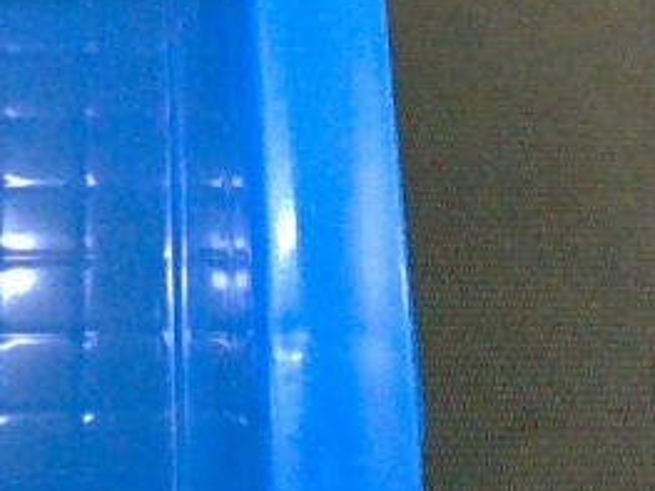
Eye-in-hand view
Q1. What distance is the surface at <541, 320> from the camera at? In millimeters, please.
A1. approx. 287 millimeters

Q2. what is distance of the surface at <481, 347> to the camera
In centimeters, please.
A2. approx. 28.1 centimeters

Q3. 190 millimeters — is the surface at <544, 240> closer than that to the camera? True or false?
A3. false

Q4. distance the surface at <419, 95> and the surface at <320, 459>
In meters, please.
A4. approx. 0.230 meters

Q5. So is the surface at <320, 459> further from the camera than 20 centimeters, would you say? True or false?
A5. false

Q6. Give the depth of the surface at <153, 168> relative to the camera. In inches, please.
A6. approx. 10.7 inches

